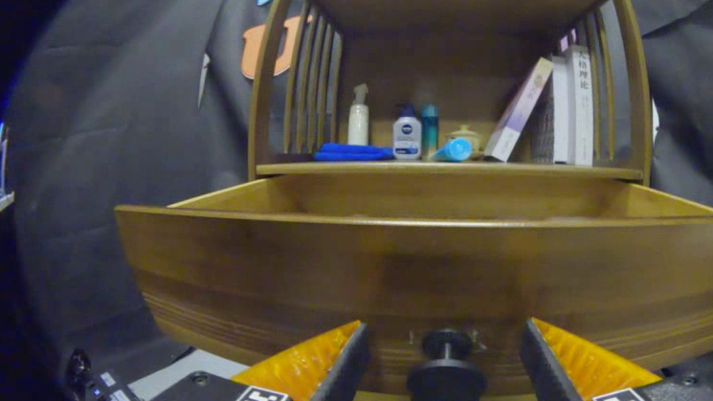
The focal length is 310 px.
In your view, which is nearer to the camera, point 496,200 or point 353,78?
point 496,200

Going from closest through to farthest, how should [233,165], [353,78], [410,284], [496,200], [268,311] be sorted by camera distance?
1. [410,284]
2. [268,311]
3. [496,200]
4. [353,78]
5. [233,165]

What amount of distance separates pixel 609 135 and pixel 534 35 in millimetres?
375

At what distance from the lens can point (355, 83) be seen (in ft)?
2.277

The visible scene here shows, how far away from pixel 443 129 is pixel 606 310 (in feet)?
1.979

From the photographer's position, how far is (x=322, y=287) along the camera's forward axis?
149 millimetres

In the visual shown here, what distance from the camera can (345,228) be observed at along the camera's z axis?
138mm

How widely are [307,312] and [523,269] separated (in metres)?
0.113

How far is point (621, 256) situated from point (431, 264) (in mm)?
93

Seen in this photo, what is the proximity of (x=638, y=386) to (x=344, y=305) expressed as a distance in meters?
0.136

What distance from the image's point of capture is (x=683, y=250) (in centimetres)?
8.8

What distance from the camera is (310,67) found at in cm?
54.4

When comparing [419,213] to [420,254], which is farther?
[419,213]

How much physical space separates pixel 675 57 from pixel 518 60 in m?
0.604

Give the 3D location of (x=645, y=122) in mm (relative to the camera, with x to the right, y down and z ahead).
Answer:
(356, -125, 251)

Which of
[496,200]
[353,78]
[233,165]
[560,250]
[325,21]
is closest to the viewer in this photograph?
[560,250]

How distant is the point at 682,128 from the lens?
509 mm

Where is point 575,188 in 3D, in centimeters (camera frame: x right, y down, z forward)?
(27.3, -2.0, 31.8)

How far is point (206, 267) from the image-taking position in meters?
0.171

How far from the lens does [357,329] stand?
13.6cm

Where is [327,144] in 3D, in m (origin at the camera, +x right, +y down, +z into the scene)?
(-0.060, -0.122, 0.594)

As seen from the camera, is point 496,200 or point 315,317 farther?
point 496,200

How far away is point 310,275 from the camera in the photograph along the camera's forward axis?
14.9cm
